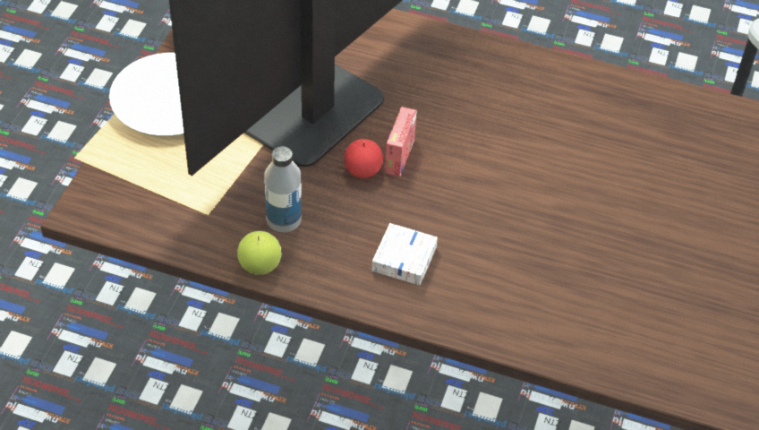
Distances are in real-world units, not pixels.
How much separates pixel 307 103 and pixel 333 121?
59mm

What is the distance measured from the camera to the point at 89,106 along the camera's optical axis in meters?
3.410

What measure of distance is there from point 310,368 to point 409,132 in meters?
0.895

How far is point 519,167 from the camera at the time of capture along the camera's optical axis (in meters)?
2.225

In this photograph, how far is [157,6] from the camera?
3659 mm

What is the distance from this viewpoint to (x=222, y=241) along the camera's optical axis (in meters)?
2.105

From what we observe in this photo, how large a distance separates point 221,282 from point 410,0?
181.4 centimetres

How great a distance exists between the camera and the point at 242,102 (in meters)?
2.088

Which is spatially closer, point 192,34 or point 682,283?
point 192,34

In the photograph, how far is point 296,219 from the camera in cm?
211.2

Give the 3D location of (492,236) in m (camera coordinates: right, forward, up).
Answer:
(0.177, 2.130, -0.033)

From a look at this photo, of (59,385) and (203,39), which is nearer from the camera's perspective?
(203,39)

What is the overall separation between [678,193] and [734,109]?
0.755 ft

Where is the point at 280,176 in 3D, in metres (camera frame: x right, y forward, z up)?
(-0.147, 2.033, 0.058)

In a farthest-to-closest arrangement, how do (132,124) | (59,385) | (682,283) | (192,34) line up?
(59,385) > (132,124) > (682,283) > (192,34)

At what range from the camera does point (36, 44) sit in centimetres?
354.9

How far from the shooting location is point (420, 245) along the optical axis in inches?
81.84
